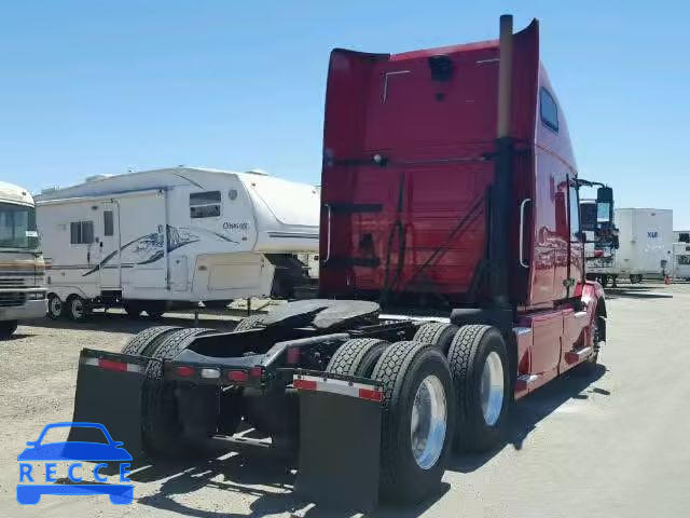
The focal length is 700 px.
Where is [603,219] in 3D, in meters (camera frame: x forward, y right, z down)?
(8.91, 3.29, -0.50)

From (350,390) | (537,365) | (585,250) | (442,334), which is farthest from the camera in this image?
(585,250)

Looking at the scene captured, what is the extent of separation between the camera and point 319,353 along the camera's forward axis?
5289mm

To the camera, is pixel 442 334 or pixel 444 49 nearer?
pixel 442 334

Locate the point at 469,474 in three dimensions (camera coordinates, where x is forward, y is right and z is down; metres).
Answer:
(5.36, 0.95, 1.65)

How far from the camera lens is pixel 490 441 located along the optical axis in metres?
5.88

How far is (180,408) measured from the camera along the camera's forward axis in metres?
5.25

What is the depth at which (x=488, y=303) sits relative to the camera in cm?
698

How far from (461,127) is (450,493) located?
12.6ft

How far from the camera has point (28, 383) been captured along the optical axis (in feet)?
28.2

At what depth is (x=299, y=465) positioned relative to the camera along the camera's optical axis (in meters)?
4.45

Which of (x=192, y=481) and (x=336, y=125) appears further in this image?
(x=336, y=125)

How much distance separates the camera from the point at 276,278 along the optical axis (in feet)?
51.1

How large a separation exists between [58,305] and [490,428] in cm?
1348

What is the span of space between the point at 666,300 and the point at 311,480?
2575 cm

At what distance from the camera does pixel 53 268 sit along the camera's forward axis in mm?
16500

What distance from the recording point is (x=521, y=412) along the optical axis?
7.50 m

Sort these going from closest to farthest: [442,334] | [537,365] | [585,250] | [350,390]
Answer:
[350,390]
[442,334]
[537,365]
[585,250]

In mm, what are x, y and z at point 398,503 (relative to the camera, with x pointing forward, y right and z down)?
(4574, 349, 1597)

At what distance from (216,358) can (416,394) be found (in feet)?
4.70

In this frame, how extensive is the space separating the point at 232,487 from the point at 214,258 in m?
9.56

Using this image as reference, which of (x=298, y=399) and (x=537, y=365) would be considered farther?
(x=537, y=365)

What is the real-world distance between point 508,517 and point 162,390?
260 cm
